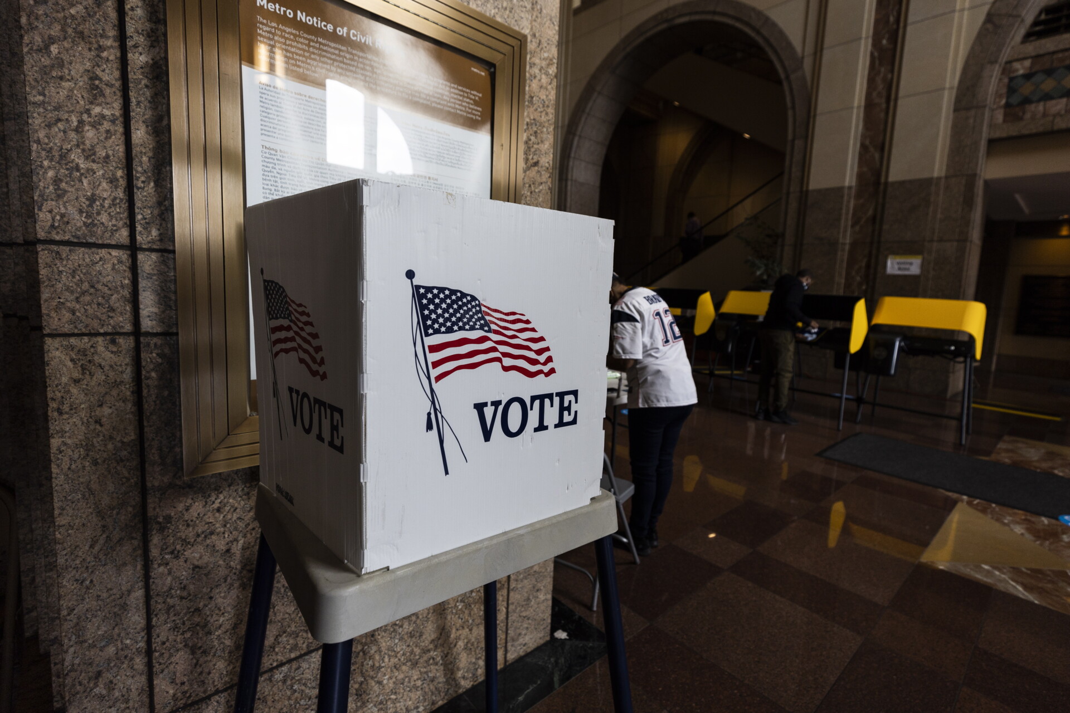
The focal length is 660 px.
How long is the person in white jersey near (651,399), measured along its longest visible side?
1.36 meters
